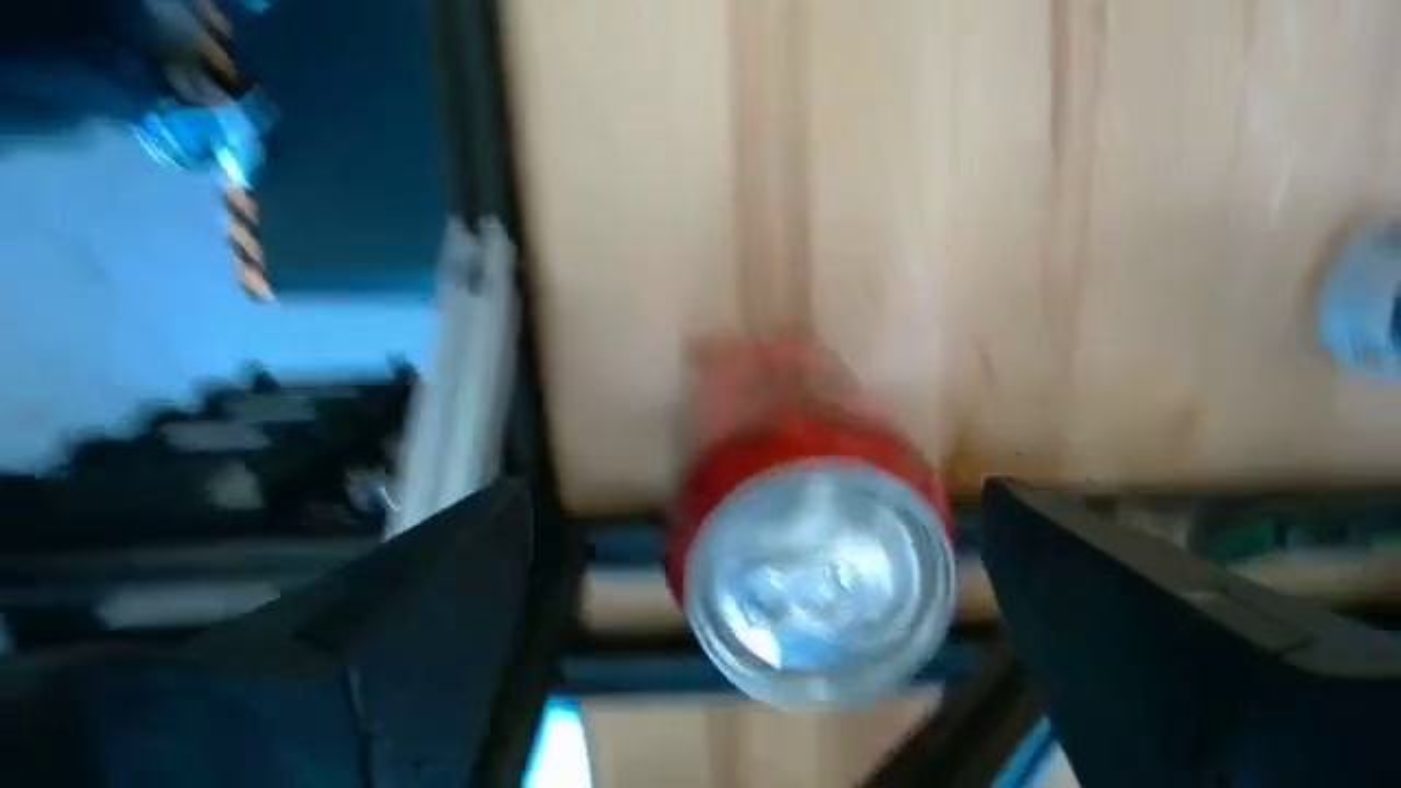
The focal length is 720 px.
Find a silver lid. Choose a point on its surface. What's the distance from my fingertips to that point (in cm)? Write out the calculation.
Where the fingertips would meet: at (766, 519), depth ≈ 10.9 cm
Silver lid: at (819, 559), depth ≈ 14.8 cm
Forward = object depth − fingertip depth = 14.8 − 10.9 = 3.9 cm
Right of the fingertips ≈ 1.5 cm
Down from the fingertips ≈ 1.5 cm
Straight-line distance = √(forward² + right² + down²) = √(3.9² + 1.5² + 1.5²) = 4.4 cm
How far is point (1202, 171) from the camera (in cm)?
23.7
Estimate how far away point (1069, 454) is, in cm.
26.6
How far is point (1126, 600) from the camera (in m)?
0.08
